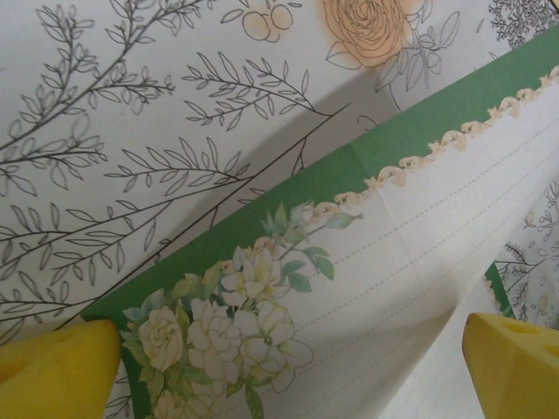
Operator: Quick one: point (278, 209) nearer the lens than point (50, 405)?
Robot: no
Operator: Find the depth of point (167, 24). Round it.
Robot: roughly 10 centimeters
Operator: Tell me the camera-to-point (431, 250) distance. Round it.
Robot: roughly 11 centimeters
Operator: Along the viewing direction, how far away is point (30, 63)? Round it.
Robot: roughly 8 centimeters
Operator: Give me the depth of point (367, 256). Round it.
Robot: roughly 10 centimeters
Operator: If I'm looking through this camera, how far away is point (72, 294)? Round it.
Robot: roughly 9 centimeters
